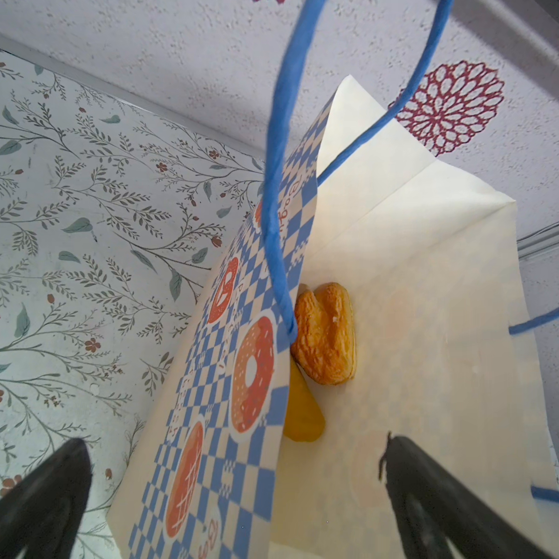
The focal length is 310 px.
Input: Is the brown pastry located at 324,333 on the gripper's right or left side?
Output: right
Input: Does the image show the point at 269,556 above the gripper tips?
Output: no
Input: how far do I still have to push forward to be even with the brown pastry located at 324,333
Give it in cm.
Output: approximately 20.0 cm
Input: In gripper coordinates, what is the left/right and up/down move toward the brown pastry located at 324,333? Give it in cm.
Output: right 8.8 cm / down 10.5 cm
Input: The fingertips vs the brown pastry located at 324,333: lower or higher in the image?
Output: lower
